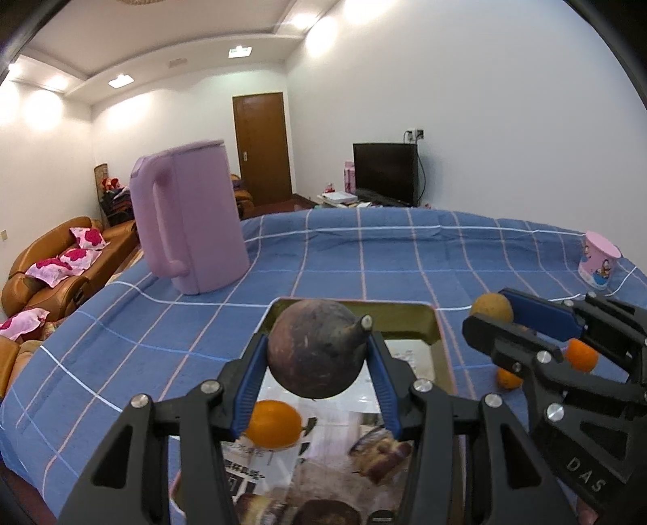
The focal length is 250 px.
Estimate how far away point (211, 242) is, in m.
0.323
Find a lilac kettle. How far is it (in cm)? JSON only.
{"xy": [187, 219], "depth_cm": 28.8}
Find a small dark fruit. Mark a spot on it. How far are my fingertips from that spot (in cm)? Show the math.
Where the fingertips would meet: pixel (316, 340), depth ≈ 13.1 cm
Small dark fruit: pixel (318, 339), depth ≈ 9.8 cm
Ahead = object depth - fingertip depth = 9.8 - 13.1 = -3.3 cm
Right of the fingertips ≈ 0.1 cm
Down from the fingertips ≈ -0.9 cm
Distance = √(ahead² + right² + down²) = √((-3.3)² + 0.1² + (-0.9)²) = 3.4 cm
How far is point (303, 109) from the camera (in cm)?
303.5
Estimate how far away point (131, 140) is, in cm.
271.7
